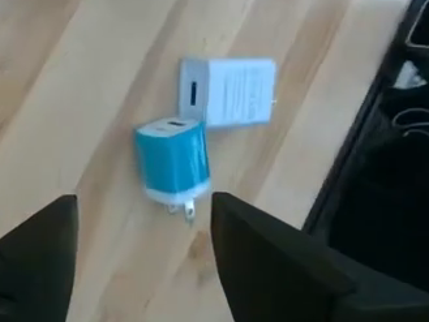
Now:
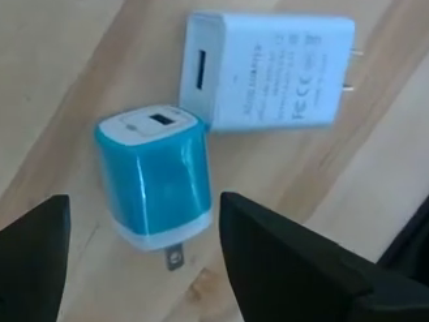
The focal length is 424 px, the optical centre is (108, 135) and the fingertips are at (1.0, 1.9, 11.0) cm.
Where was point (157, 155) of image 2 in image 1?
[180, 142]
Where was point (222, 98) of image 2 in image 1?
[210, 108]
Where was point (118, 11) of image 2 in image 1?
[142, 61]
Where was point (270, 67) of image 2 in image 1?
[234, 88]
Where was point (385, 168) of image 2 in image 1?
[301, 154]
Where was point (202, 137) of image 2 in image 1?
[202, 131]
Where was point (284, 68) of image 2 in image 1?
[241, 89]
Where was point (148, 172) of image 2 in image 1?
[176, 152]
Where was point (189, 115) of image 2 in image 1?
[193, 119]
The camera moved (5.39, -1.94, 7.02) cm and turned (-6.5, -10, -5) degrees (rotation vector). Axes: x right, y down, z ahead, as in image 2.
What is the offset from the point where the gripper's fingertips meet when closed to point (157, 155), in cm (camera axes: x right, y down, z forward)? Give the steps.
In image 1: (180, 142)
Lens distortion: small
Corrected for the turn = (180, 142) rotated by (6.5, 10, 5) degrees = (261, 103)
Shift in x = 261 - 157 = 104 px
Pixels from centre = 261 - 108 = 153 px
Depth = (focal length * move right - pixels from centre * move ahead) / shift = (424 * 5.39 - 153 * 7.02) / 104 = (2285.36 - 1074.06) / 104 = 1211.3 / 104 = 11.6 cm
Right of the camera = (x - centre x) * depth / focal length = (157 - 108) * 11.6 / 424 = 1.3 cm
Down from the camera = (y - centre y) * depth / focal length = (155 - 135) * 11.6 / 424 = 0.5 cm
From the fingertips = (right, down, depth) - fingertips = (1.3, 0.5, 11.6) - (1.0, 1.9, 11.0) = (0.3, -1.4, 0.6) cm
Between the fingers? maybe
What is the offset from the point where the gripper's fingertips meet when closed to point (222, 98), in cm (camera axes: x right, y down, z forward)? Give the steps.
In image 1: (210, 108)
Lens distortion: small
Corrected for the turn = (210, 108) rotated by (6.5, 10, 5) degrees = (299, 69)
Shift in x = 299 - 222 = 77 px
Pixels from centre = 299 - 108 = 191 px
Depth = (focal length * move right - pixels from centre * move ahead) / shift = (424 * 5.39 - 191 * 7.02) / 77 = (2285.36 - 1340.82) / 77 = 944.54 / 77 = 12.3 cm
Right of the camera = (x - centre x) * depth / focal length = (222 - 108) * 12.3 / 424 = 3.3 cm
Down from the camera = (y - centre y) * depth / focal length = (98 - 135) * 12.3 / 424 = -1.1 cm
From the fingertips = (right, down, depth) - fingertips = (3.3, -1.1, 12.3) - (1.0, 1.9, 11.0) = (2.3, -3.0, 1.3) cm
Between the fingers? no
